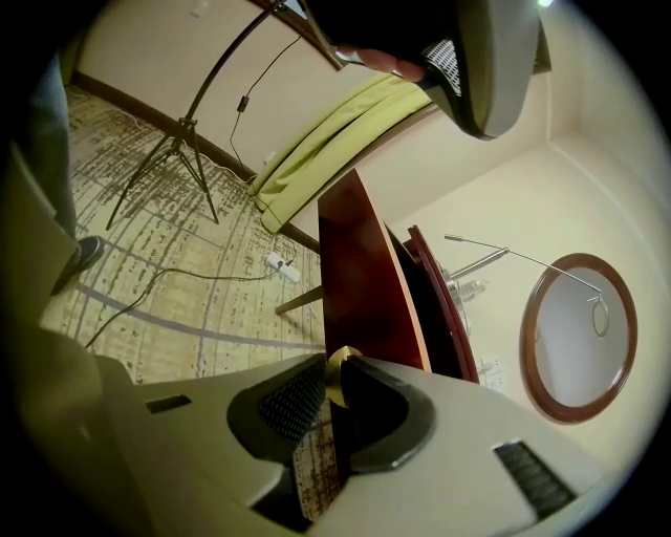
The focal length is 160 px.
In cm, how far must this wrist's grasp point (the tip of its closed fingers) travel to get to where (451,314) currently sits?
30.1

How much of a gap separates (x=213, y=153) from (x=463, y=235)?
5.455 ft

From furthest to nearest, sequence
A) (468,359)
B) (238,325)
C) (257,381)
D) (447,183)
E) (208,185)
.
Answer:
(447,183) > (208,185) > (238,325) > (468,359) > (257,381)

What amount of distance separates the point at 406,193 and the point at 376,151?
353mm

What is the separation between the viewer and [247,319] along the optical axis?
26.10 inches

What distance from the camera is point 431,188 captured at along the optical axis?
888 mm

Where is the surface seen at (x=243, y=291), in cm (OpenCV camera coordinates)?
(-44.1, 8.3, 70.0)

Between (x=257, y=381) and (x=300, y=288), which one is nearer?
(x=257, y=381)

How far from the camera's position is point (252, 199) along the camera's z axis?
0.957 meters

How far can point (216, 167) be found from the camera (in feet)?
2.566

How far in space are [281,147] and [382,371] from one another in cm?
117.1

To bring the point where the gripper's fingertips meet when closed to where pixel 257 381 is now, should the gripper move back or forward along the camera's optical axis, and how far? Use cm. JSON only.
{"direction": "back", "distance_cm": 4.5}

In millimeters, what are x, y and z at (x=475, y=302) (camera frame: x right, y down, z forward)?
(717, 147, 646)

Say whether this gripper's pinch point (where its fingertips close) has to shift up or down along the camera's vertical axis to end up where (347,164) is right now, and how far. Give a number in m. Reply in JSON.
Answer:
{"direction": "up", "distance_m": 0.627}

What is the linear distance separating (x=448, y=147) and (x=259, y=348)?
4.824 ft

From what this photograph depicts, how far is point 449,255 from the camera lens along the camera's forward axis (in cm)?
81.3

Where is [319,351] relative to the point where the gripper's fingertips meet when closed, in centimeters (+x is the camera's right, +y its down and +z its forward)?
(-9.1, 42.5, 80.3)

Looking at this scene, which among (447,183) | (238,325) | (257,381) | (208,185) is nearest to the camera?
(257,381)

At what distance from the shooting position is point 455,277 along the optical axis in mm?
512

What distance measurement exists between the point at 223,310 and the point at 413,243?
753mm

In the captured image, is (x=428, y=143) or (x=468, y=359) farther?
(x=428, y=143)

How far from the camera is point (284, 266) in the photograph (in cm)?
92.9

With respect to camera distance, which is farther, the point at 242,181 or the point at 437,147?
the point at 242,181

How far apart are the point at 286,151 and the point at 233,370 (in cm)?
112.2

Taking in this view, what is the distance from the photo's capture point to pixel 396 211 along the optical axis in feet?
3.423

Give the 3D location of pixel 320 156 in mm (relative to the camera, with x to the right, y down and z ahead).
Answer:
(-78, -613, 714)

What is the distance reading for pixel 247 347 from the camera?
23.87 inches
